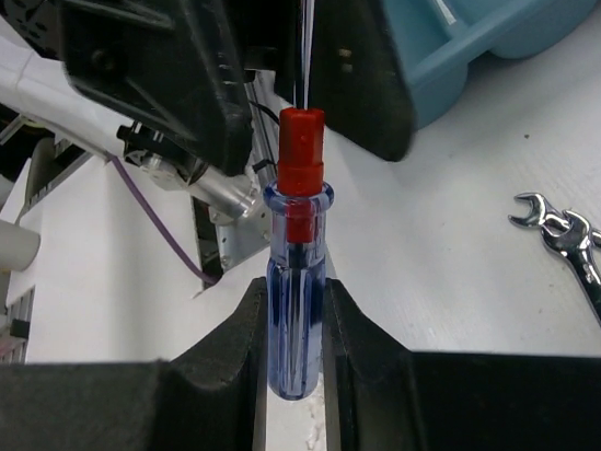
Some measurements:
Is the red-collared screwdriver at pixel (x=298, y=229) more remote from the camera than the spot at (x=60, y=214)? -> Nope.
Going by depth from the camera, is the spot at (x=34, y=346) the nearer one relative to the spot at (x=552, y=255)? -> Nope.
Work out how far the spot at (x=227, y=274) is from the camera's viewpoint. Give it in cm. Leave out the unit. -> 49.4
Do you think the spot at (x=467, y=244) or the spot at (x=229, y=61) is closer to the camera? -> spot at (x=229, y=61)
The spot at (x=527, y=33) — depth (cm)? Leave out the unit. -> 34.5
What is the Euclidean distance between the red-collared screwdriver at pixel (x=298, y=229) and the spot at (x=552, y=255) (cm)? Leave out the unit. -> 27.0
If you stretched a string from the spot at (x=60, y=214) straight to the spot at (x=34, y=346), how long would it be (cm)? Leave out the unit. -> 25.3
